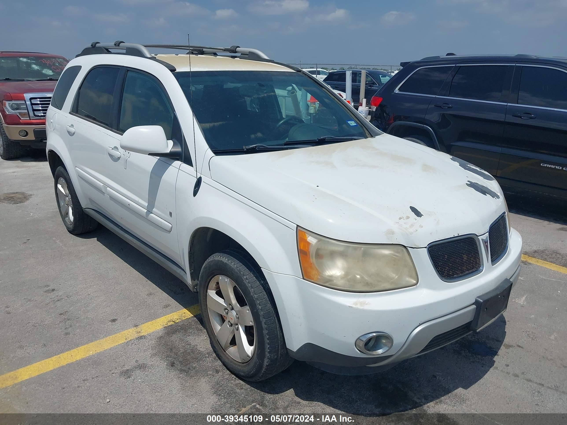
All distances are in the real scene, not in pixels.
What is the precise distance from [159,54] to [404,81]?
13.1 ft

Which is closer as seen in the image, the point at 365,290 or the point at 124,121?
the point at 365,290

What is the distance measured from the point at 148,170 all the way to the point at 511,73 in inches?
180

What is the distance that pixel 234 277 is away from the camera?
8.15ft

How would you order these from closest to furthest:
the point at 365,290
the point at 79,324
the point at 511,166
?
the point at 365,290 → the point at 79,324 → the point at 511,166

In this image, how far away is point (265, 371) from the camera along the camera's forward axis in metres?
2.50

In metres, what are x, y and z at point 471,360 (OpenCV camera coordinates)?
(1.21, 0.95, 2.93)

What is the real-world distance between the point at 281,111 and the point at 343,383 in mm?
1955

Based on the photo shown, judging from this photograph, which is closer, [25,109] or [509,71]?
[509,71]

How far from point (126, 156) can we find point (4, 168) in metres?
6.30

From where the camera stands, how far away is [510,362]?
291cm

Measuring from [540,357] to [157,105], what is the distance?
10.2ft

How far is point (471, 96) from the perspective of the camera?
228 inches

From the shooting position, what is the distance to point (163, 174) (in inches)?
121

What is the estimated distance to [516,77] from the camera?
18.0 feet

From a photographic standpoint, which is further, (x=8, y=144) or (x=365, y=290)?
(x=8, y=144)

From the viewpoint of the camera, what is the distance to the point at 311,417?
97.7 inches

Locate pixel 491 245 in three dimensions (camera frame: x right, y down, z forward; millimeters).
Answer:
(1160, 184, 2545)

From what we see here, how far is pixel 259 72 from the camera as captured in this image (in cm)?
359

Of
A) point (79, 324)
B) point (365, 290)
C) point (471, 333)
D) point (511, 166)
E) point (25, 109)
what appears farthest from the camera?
point (25, 109)

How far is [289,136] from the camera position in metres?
3.20

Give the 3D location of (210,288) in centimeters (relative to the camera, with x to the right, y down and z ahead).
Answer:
(-45, 47, 282)

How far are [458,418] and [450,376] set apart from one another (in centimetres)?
36
